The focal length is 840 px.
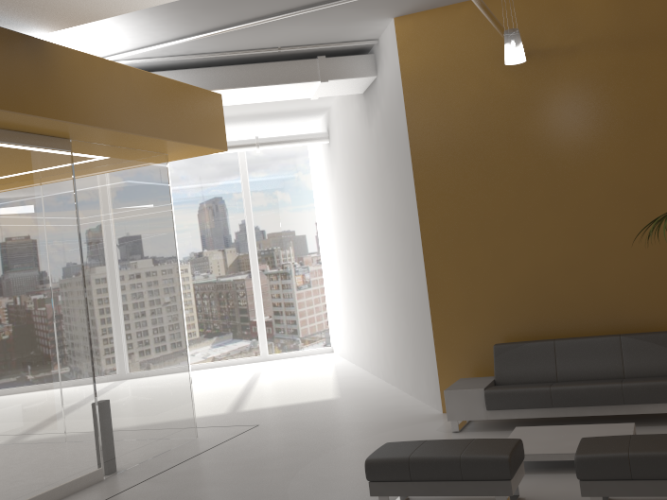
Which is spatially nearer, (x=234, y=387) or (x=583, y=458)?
(x=583, y=458)

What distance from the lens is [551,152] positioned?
8938 millimetres

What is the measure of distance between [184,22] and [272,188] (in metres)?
8.70

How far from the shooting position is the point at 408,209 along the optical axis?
989 centimetres

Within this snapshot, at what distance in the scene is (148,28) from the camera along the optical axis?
880 centimetres

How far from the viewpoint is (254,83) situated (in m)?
10.4

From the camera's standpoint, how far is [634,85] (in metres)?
8.63

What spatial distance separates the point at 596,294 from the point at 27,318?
5.61 metres

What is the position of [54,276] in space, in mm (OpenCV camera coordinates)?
(-2566, 243, 7656)

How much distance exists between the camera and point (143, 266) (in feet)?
29.5

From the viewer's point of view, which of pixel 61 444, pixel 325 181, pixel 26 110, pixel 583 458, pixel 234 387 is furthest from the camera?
pixel 325 181

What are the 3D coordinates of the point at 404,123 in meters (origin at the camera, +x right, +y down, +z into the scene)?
(0.81, -1.45, 9.60)

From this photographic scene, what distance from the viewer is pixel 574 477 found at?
6.33 metres

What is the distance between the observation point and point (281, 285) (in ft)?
56.7

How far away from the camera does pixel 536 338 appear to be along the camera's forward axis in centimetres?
904

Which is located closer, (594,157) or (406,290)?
(594,157)

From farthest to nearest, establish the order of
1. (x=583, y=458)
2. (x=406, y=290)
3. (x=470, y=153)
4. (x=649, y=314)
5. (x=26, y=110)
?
1. (x=406, y=290)
2. (x=470, y=153)
3. (x=649, y=314)
4. (x=26, y=110)
5. (x=583, y=458)

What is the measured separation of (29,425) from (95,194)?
2.38 meters

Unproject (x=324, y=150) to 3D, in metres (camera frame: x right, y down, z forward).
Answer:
(-0.18, -1.86, 15.61)

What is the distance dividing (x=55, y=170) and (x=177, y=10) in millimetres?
2034

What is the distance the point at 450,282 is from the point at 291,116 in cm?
649

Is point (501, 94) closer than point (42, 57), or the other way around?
point (42, 57)

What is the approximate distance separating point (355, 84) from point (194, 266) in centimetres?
725
